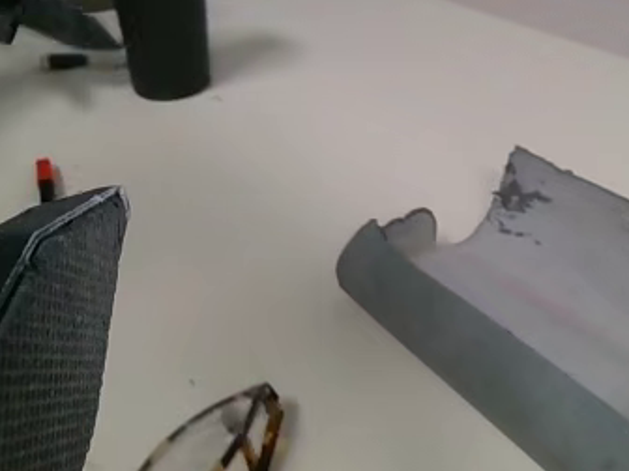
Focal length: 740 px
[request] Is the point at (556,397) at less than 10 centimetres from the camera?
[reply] no
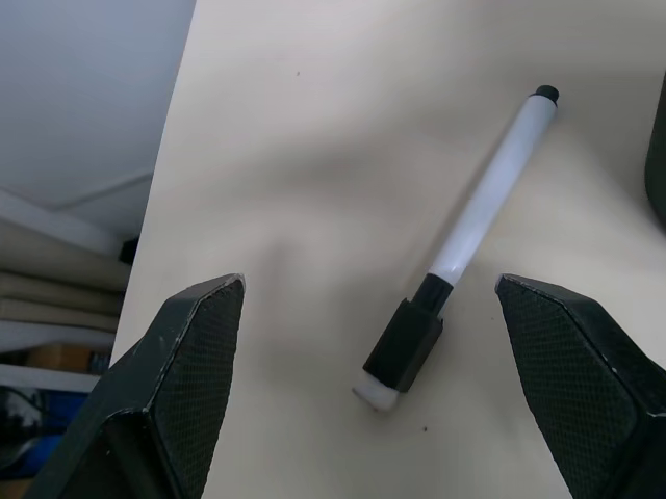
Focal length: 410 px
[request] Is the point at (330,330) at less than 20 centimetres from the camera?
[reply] yes
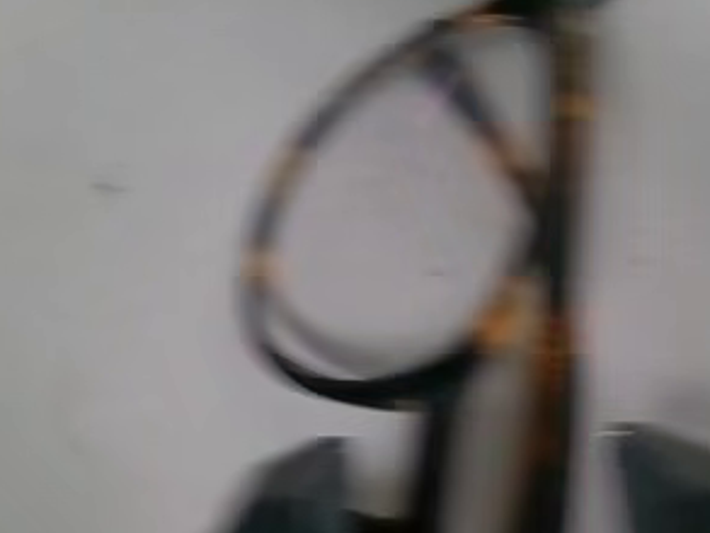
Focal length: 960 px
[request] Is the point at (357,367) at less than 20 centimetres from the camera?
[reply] yes
